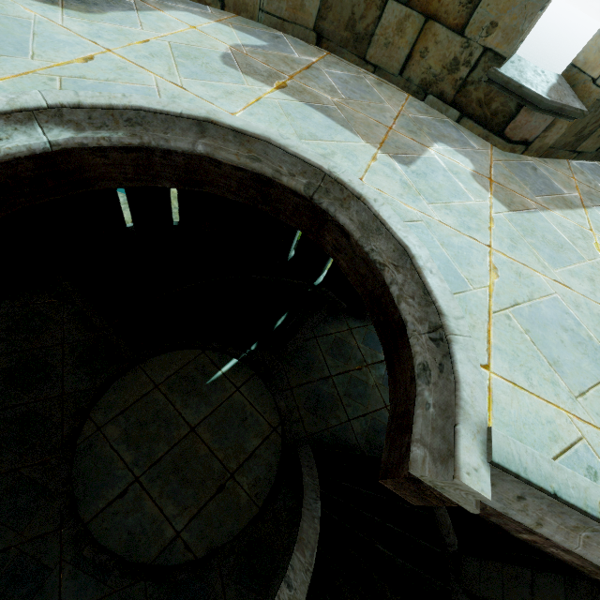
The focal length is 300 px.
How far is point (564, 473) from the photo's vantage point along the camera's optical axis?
146 centimetres

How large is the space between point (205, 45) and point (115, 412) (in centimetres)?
534

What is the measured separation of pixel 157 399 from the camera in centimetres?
527

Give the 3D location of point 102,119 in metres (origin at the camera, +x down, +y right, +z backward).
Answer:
(-1.31, -1.43, -2.17)

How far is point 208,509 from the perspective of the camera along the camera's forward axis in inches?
183

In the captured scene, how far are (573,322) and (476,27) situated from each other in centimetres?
337

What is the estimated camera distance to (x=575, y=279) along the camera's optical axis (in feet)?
8.61

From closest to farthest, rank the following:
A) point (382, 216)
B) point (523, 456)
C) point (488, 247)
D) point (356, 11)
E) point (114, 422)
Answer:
point (523, 456)
point (382, 216)
point (488, 247)
point (356, 11)
point (114, 422)

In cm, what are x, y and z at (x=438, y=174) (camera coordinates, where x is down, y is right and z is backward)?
(-125, 138, -300)

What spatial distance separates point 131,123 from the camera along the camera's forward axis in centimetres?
227

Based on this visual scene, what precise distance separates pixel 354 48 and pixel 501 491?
4961mm

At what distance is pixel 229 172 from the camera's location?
2.65 m

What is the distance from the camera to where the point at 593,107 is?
3568 millimetres

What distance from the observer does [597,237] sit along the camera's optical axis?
10.5ft

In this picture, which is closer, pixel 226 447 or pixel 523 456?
pixel 523 456

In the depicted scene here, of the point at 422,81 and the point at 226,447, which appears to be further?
the point at 226,447

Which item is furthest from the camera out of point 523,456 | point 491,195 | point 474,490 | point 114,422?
point 114,422

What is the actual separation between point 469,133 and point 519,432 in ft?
12.3

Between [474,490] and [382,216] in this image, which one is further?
[382,216]

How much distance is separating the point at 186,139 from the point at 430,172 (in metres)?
2.29

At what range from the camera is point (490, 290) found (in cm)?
223

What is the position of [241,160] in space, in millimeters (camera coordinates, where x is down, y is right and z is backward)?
(-1161, -489, -2502)

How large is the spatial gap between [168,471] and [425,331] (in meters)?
4.76
